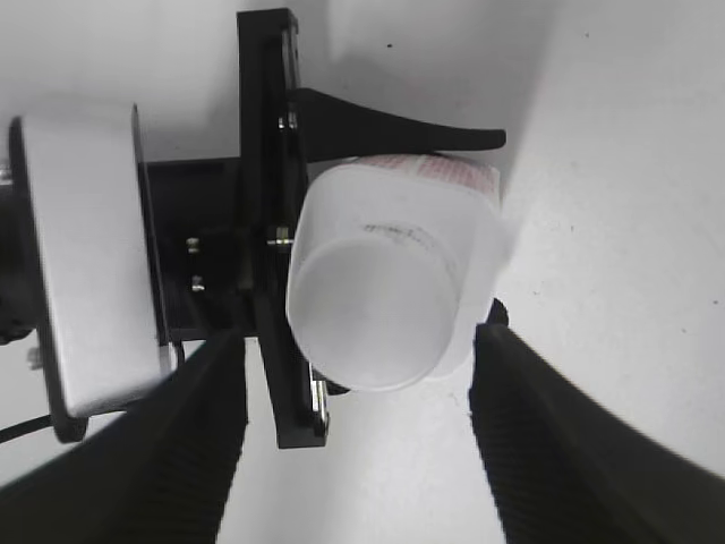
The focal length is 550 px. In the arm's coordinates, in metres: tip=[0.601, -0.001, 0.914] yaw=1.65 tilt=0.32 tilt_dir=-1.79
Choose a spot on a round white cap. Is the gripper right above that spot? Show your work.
Round white cap: pixel (369, 312)
Going straight down, the gripper lands at: (368, 352)
Error right in the picture ~ 0.000 m
Error up in the picture ~ 0.009 m
Picture right, in the arm's axes = (cos(yaw), sin(yaw)) = (cos(1.65), sin(1.65)) = (-0.079, 0.997)
Picture up, in the arm's axes = (-sin(yaw), cos(yaw)) = (-0.997, -0.079)
Move = error right * picture right + error up * picture up = 0.000 * (-0.079, 0.997) + 0.009 * (-0.997, -0.079) = (-0.009, -0.001) m
Goal = tip + move = (0.601, -0.001) + (-0.009, -0.001) = (0.592, -0.002) m
Length of the move = sqrt((-0.009)**2 + (-0.001)**2) = 0.009 m
Lined up (within 0.02 m)? 0.009 < 0.02, so yes
